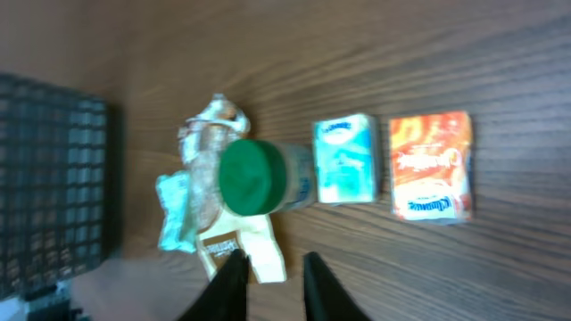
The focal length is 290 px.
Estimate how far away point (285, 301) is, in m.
0.317
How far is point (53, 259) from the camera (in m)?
0.498
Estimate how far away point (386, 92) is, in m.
0.250
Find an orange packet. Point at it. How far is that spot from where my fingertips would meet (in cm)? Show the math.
Where the fingertips would meet: at (282, 265), depth ≈ 9.5 cm
Orange packet: at (431, 137), depth ≈ 20.0 cm
Forward = object depth - fingertip depth = 20.0 - 9.5 = 10.5 cm
Right of the fingertips ≈ 10.3 cm
Down from the fingertips ≈ -5.0 cm
Total distance = √(forward² + right² + down²) = √(10.5² + 10.3² + (-5.0)²) = 15.5 cm
